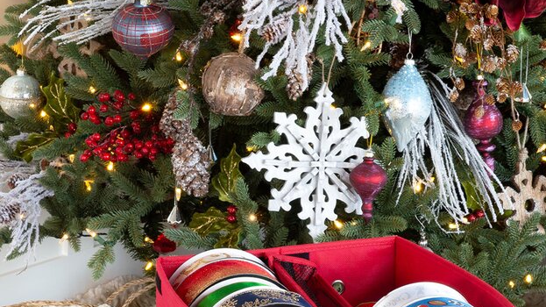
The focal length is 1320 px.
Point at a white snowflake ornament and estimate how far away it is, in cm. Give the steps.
Location: (313, 162)
Endpoints: (311, 234), (325, 85)
Size in the image = sqrt((325 - 311)^2 + (234 - 85)^2) = 150 px
True size ≈ 21.6 cm
Depth = focal length * true size / size in the image = 1320 * 21.6 / 150 = 190.1 cm
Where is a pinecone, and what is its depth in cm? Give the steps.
Location: (186, 153)
Endpoints: (167, 100), (202, 196)
Size in the image = sqrt((202 - 167)^2 + (196 - 100)^2) = 102 px
True size ≈ 15.4 cm
Depth = focal length * true size / size in the image = 1320 * 15.4 / 102 = 199.3 cm
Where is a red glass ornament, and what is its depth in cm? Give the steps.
Location: (483, 123)
Endpoints: (478, 81), (491, 172)
Size in the image = sqrt((491 - 478)^2 + (172 - 81)^2) = 92 px
True size ≈ 13.6 cm
Depth = focal length * true size / size in the image = 1320 * 13.6 / 92 = 195.1 cm
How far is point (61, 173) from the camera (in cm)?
220.8
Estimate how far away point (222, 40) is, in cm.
198.5
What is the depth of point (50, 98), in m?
2.188
